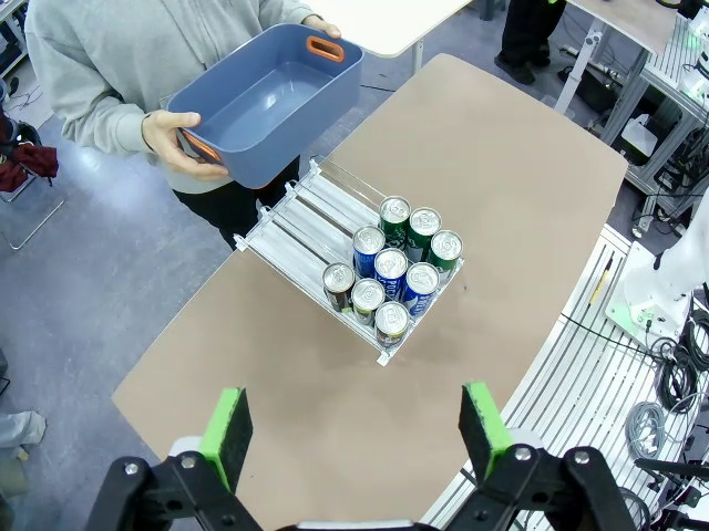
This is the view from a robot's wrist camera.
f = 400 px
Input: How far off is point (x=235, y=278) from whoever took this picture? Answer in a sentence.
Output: The camera is separated from point (x=235, y=278) by 761 mm.
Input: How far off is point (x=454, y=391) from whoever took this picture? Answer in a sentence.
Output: The camera is separated from point (x=454, y=391) by 667 mm.
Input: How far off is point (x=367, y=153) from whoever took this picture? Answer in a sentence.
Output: The camera is separated from point (x=367, y=153) by 857 mm.
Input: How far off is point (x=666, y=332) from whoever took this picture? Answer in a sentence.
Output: The camera is separated from point (x=666, y=332) by 777 mm.
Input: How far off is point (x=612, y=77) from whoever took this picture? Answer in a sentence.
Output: The camera is separated from point (x=612, y=77) by 2126 mm.
